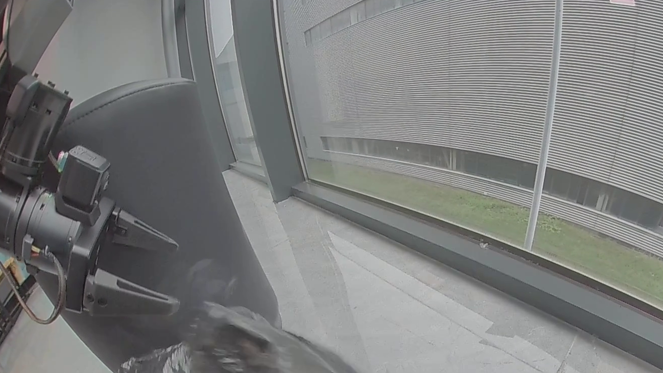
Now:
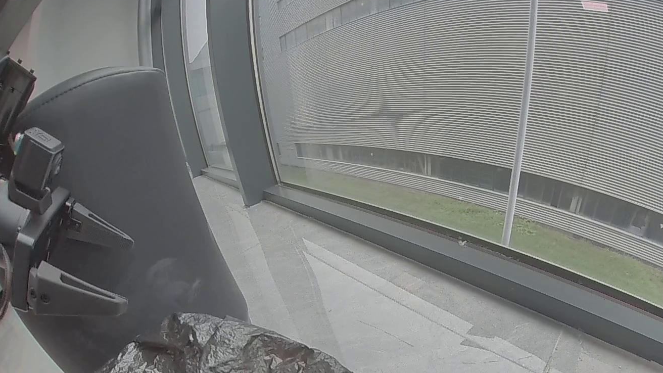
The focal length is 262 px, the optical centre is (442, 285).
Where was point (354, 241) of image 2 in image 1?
[379, 240]
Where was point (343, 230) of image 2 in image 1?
[369, 228]
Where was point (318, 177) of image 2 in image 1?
[345, 176]
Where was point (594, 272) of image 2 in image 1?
[612, 279]
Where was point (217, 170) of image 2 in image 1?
[245, 165]
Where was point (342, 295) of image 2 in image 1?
[368, 293]
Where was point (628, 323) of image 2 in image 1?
[642, 331]
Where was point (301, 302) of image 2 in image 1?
[328, 298]
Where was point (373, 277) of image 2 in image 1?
[397, 276]
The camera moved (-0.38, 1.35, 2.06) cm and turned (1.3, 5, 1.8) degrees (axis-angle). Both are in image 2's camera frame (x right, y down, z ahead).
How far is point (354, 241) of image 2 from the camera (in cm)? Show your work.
In image 1: (379, 240)
Lens distortion: small
With the camera's turn undone = (379, 240) rotated by (-1.3, -5, -1.8) degrees = (353, 247)
Disparity in y = 247 - 241 = 6 px, too small to triangulate
Estimated depth ≈ 63.6 cm
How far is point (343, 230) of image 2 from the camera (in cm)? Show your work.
In image 1: (369, 228)
Lens distortion: small
With the camera's turn undone = (369, 228) rotated by (-1.3, -5, -1.8) degrees = (342, 235)
Disparity in y = 235 - 230 = 5 px, too small to triangulate
Estimated depth ≈ 67.6 cm
